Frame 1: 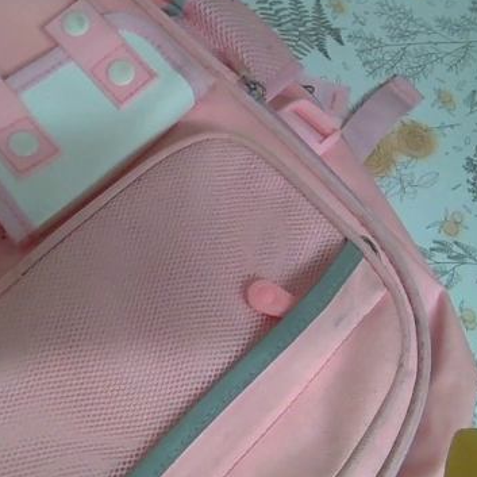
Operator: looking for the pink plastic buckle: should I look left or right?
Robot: Left
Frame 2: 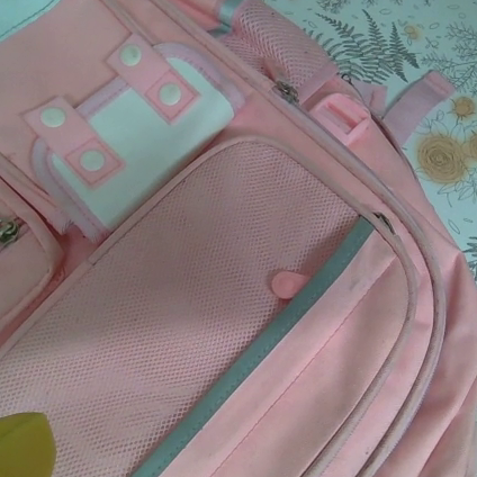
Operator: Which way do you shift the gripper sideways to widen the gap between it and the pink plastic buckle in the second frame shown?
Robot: Left
